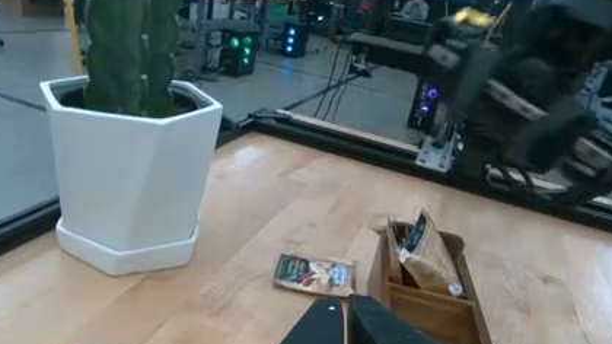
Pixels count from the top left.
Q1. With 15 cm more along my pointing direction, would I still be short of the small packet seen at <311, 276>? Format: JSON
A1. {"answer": true}

